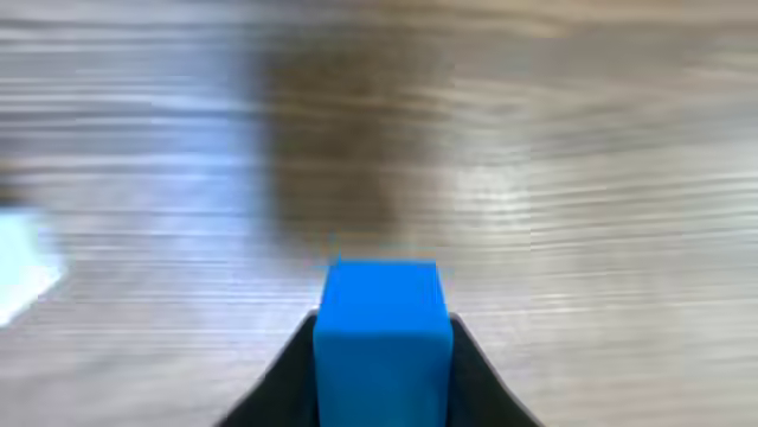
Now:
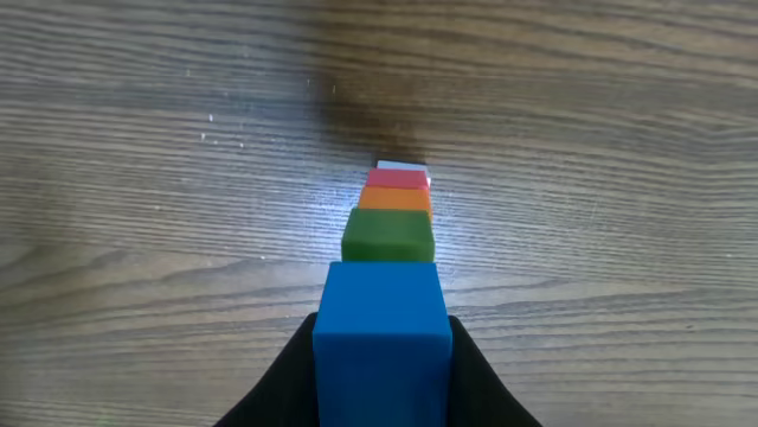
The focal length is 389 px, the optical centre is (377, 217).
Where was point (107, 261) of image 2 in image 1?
out of view
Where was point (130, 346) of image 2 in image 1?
out of view
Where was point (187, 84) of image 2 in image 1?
out of view
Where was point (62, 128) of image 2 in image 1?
out of view
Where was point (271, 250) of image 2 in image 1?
out of view
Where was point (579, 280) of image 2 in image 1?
hidden
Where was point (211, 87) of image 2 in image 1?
out of view
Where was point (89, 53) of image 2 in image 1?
out of view
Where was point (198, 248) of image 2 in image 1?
out of view
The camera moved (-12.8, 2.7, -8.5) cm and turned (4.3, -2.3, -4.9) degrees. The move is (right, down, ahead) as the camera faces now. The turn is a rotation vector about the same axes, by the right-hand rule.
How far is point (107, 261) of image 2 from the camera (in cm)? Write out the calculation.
In image 1: out of view, so can't triangulate
Depth by eye ≈ 23.1 cm
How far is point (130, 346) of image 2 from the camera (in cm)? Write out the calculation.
In image 1: out of view, so can't triangulate
Depth by eye ≈ 25.1 cm
